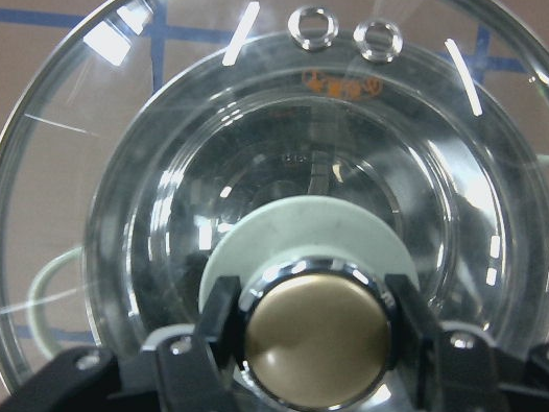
* **the point at (x=326, y=339) depth:** 13.2 centimetres
* **the point at (x=453, y=153) depth:** 19.9 centimetres
* **the point at (x=217, y=330) depth:** 12.2 centimetres
